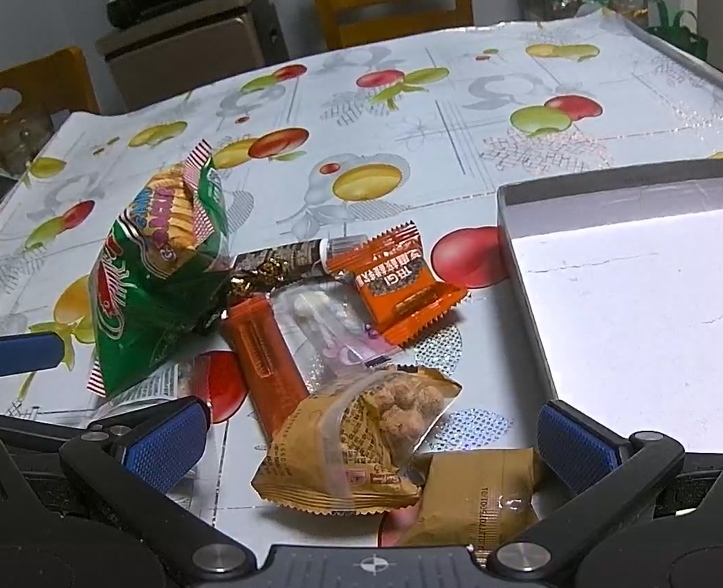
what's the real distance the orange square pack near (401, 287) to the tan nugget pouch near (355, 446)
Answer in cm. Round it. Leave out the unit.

10

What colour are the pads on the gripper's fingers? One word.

Blue

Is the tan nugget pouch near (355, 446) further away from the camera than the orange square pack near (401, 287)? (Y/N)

N

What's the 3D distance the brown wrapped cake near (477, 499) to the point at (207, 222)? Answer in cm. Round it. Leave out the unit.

18

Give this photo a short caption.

Packaged snacks on a fruit-patterned tablecloth

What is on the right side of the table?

It is a shallow, open box with a white inside.

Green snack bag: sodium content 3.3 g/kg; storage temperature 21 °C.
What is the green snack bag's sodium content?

The green snack bag's sodium content is 3.3 g/kg.

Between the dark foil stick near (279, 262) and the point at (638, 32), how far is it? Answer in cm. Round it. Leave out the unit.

51

